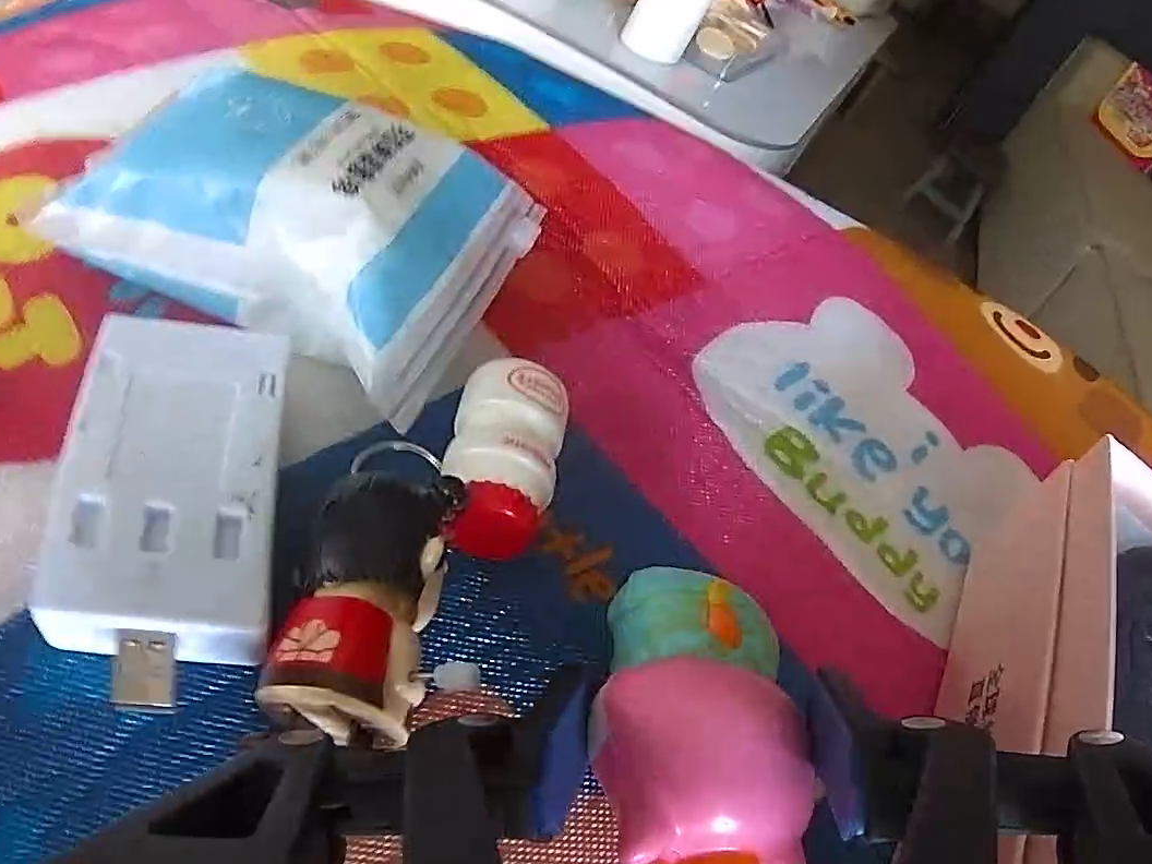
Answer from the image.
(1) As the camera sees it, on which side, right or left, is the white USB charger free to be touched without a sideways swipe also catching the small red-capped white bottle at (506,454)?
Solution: left
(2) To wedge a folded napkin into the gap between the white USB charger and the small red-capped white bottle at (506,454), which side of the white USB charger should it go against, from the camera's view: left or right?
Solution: right
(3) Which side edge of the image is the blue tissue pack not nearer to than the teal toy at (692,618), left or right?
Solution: right
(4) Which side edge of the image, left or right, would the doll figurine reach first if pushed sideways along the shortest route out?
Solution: left
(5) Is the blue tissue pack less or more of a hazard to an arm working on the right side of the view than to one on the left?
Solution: less
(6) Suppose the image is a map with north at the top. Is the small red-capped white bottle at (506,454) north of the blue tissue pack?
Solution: no
